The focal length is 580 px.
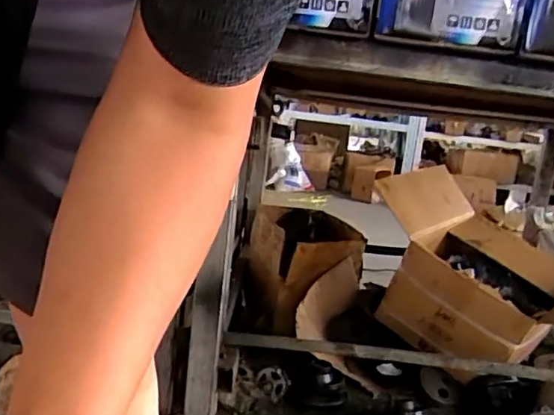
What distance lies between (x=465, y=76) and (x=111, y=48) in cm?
64.3

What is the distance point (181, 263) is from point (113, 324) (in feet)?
0.179

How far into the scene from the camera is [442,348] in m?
1.332

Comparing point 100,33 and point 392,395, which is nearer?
point 100,33

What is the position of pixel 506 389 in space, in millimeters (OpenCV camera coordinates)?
(523, 416, 1289)

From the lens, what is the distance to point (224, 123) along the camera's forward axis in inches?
13.87

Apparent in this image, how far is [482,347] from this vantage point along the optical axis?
1.276 metres

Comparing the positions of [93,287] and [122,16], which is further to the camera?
[122,16]

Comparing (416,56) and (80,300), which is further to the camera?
(416,56)

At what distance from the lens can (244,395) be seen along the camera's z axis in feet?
4.085

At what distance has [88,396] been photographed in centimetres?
30.1

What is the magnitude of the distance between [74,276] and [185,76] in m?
0.131

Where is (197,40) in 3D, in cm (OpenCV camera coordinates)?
(-4.1, -8.7, 30.9)

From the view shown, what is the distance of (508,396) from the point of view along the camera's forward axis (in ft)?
4.220

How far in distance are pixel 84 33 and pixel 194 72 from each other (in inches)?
9.87

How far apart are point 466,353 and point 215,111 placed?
1.128 metres

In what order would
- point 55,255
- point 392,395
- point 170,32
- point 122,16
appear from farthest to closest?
point 392,395 > point 122,16 > point 55,255 > point 170,32

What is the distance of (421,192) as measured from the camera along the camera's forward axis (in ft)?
4.784

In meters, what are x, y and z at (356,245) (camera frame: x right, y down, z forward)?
(0.224, 0.109, 1.617)

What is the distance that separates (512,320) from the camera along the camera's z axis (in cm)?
121.1

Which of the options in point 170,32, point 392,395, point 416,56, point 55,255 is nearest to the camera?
point 170,32

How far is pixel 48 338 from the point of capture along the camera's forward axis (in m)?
0.321

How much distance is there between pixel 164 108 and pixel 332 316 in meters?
1.256
